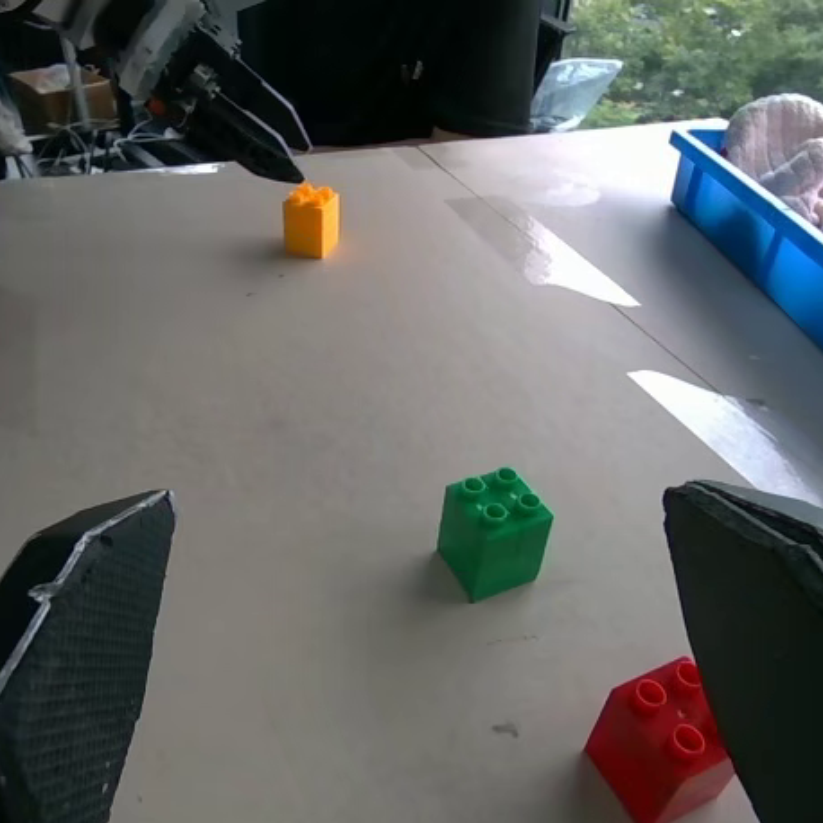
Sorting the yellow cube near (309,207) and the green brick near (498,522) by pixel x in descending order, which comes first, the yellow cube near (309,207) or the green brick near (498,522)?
The green brick.
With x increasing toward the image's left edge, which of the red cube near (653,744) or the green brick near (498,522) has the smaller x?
The red cube.
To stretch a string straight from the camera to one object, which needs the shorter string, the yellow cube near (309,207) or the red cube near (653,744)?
The red cube.
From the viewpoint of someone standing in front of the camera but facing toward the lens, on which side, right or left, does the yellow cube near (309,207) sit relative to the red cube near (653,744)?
Right.
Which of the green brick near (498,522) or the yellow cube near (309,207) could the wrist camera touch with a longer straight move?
The yellow cube.
